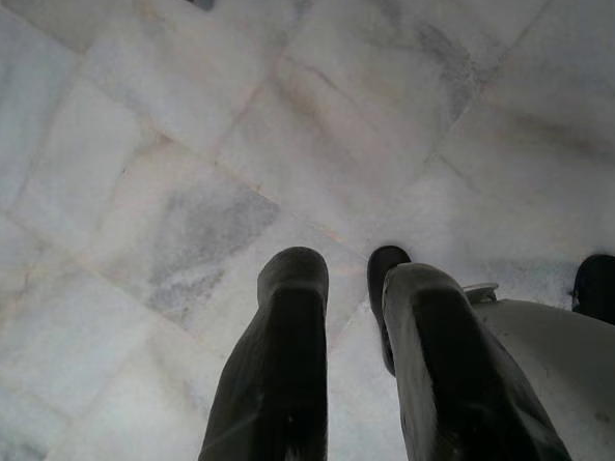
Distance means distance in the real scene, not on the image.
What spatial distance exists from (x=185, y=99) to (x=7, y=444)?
64.5cm

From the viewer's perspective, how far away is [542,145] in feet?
1.995

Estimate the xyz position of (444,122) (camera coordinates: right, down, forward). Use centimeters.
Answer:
(20.5, -16.2, 62.3)

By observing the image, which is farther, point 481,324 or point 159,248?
point 159,248

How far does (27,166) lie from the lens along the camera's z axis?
70.3 centimetres

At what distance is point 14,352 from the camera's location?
71.1 cm

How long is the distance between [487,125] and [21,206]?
29.82 inches

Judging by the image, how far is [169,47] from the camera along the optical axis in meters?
0.670

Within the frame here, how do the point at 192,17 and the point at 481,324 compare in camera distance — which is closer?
the point at 481,324

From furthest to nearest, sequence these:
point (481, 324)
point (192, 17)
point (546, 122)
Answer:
point (192, 17) > point (546, 122) > point (481, 324)

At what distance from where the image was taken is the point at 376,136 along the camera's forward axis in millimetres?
635

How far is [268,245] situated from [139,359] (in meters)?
0.284

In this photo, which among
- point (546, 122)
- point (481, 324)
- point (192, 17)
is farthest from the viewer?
point (192, 17)

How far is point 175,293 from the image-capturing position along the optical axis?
0.677 m

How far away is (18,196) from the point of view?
2.317 feet

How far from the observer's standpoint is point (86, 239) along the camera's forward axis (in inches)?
27.29

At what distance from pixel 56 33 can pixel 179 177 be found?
320mm

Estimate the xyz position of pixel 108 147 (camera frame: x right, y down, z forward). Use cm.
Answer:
(-32.2, -13.5, 68.5)

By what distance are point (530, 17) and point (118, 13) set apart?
0.639 metres

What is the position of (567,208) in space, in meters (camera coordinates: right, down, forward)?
(0.382, -0.032, 0.606)

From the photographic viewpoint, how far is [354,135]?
0.639 meters

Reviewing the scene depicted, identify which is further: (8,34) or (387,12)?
(8,34)

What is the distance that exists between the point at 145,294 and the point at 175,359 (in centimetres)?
11.6
